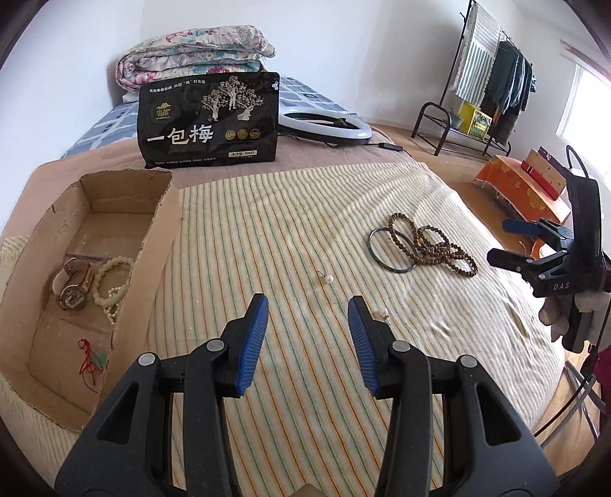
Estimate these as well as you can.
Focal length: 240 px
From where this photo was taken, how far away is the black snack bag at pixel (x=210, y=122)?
12.4 in or so.
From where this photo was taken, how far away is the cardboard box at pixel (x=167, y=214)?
7.9 in or so.
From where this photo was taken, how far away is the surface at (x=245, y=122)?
12.9 in or so.
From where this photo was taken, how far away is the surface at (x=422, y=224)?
12.8 in or so.
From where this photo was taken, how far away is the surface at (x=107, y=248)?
7.7 in or so.
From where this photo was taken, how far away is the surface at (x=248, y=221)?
10.6 in or so.
